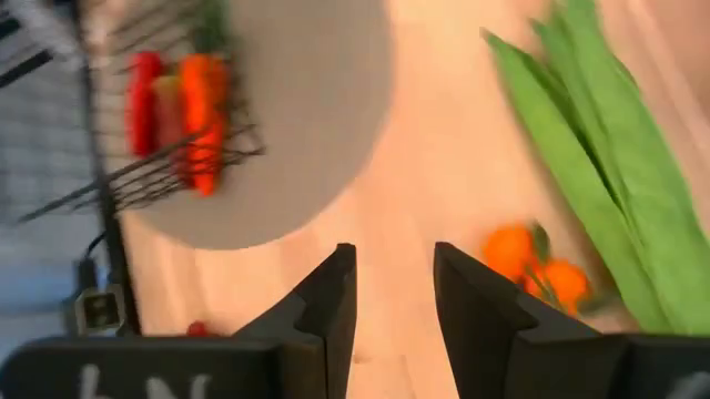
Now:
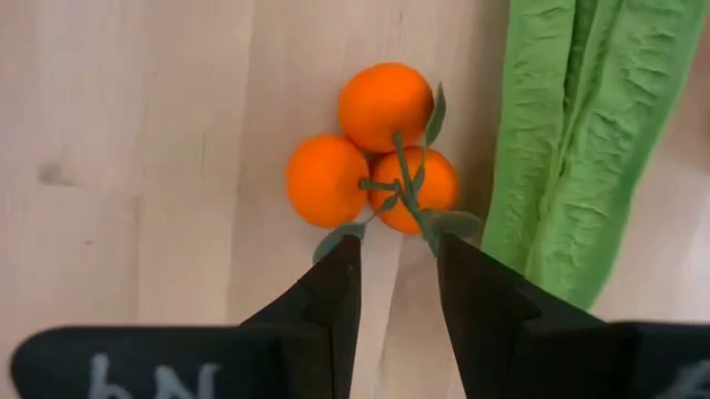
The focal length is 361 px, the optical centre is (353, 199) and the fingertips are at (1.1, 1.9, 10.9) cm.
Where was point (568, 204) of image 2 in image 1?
[661, 260]
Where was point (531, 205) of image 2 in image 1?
[639, 270]
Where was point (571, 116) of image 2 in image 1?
[624, 209]
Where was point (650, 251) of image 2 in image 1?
out of view
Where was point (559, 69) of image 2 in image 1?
[597, 184]
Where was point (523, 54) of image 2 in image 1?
[573, 187]
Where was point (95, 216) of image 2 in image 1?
[386, 372]
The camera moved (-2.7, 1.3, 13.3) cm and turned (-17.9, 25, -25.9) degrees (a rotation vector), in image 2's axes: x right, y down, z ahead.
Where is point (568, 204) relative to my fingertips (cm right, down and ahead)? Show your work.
Same point in image 1: (661, 260)
Lens distortion: small
Corrected for the turn = (661, 260) rotated by (17.9, -25, 25.9) degrees = (430, 216)
Disparity in x = 430 − 568 = -138 px
Pixels from centre = 430 − 353 = 77 px
Depth = (focal length × move right − pixels from centre × move ahead) ÷ disparity = (361 × (-2.7) − 77 × 13.3) ÷ (-138) = (-974.7 − 1024.1) ÷ (-138) = -1998.8 ÷ (-138) = 14.5 cm
Right of the camera = (x − centre x) × depth ÷ focal length = (568 − 353) × 14.5 ÷ 361 = 8.6 cm
Down from the camera = (y − centre y) × depth ÷ focal length = (204 − 199) × 14.5 ÷ 361 = 0.2 cm
Offset = (right, down, depth) − fingertips = (8.6, 0.2, 14.5) − (1.1, 1.9, 10.9) = (7.5, -1.7, 3.6) cm
Would closing now pinch that exact spot? no
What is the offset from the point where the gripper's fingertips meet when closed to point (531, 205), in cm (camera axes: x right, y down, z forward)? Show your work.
Same point in image 1: (639, 270)
Lens distortion: small
Corrected for the turn = (639, 270) rotated by (17.9, -25, 25.9) degrees = (414, 217)
Disparity in x = 414 − 531 = -117 px
Pixels from centre = 414 − 353 = 61 px
Depth = (focal length × move right − pixels from centre × move ahead) ÷ disparity = (361 × (-2.7) − 61 × 13.3) ÷ (-117) = (-974.7 − 811.3) ÷ (-117) = -1786 ÷ (-117) = 15.3 cm
Right of the camera = (x − centre x) × depth ÷ focal length = (531 − 353) × 15.3 ÷ 361 = 7.5 cm
Down from the camera = (y − centre y) × depth ÷ focal length = (205 − 199) × 15.3 ÷ 361 = 0.3 cm
Offset = (right, down, depth) − fingertips = (7.5, 0.3, 15.3) − (1.1, 1.9, 10.9) = (6.4, -1.6, 4.4) cm
Would closing now pinch that exact spot? no
